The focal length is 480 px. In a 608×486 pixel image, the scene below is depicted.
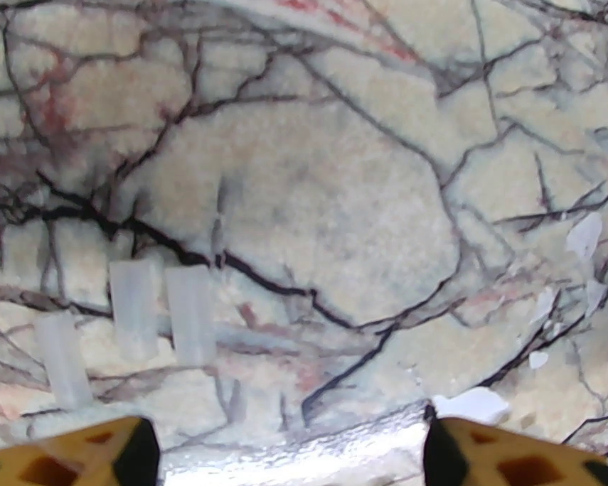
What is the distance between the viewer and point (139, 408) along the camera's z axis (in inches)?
6.68

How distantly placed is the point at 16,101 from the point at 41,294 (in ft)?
0.245

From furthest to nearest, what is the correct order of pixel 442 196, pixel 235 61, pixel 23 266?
pixel 442 196 > pixel 235 61 > pixel 23 266

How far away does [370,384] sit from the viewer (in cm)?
19.7

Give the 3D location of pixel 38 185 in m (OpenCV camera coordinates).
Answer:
(-0.099, -0.020, 0.156)

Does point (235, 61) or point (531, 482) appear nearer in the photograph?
point (531, 482)

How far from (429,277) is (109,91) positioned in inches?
6.00

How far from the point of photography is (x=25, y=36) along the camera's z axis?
150 millimetres

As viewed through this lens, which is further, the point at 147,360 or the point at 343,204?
the point at 343,204

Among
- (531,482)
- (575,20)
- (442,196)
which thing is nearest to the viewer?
(531,482)

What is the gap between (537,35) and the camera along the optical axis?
22.2 centimetres

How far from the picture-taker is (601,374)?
24.6cm

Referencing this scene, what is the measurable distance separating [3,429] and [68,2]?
0.177m

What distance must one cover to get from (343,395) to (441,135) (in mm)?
121

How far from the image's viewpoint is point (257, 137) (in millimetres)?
179

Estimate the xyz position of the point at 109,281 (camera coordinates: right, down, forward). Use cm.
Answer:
(-7.2, 1.5, 16.5)

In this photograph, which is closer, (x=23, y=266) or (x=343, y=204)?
(x=23, y=266)

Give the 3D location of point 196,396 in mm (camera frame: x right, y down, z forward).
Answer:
(-42, 60, 176)

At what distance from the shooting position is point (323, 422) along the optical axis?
19.2 centimetres

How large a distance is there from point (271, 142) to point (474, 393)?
0.153 meters

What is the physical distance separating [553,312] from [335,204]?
13.9 cm

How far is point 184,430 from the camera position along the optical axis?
17.5 centimetres

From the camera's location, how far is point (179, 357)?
17.4 cm
